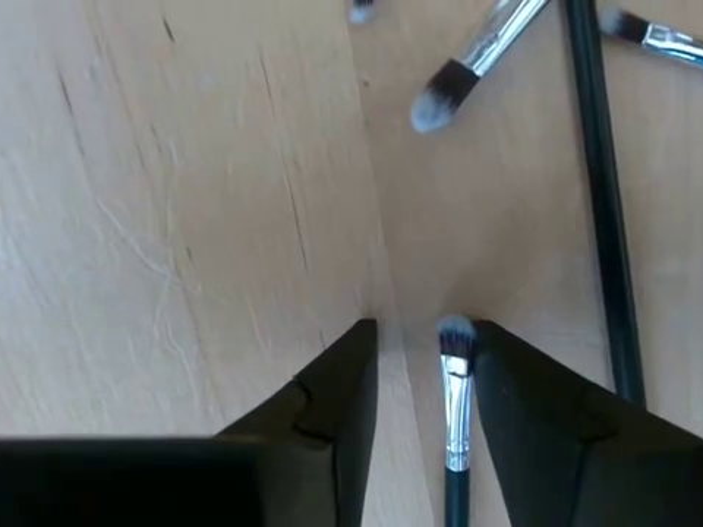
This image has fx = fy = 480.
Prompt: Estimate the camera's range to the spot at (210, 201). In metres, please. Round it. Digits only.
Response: 0.10

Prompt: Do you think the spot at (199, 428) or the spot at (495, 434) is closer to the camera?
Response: spot at (495, 434)

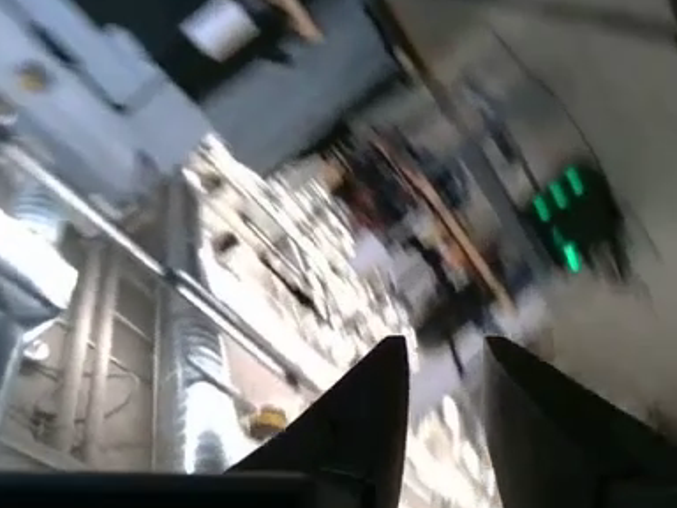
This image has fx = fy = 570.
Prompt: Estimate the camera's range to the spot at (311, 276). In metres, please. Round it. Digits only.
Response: 4.88

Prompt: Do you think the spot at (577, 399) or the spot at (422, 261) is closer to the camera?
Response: spot at (577, 399)

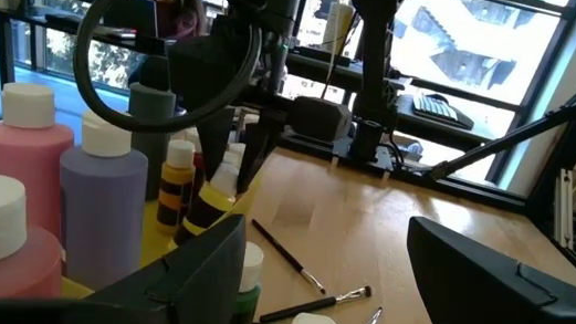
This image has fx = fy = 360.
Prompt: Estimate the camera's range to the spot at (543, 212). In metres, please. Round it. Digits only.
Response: 0.69

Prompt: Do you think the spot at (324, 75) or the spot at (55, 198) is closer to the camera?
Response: spot at (55, 198)

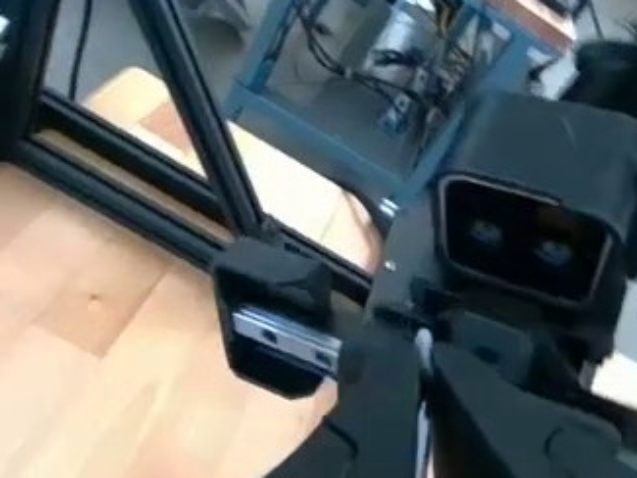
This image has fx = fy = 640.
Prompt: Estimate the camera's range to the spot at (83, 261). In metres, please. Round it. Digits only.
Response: 0.45

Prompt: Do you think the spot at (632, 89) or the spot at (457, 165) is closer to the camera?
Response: spot at (457, 165)

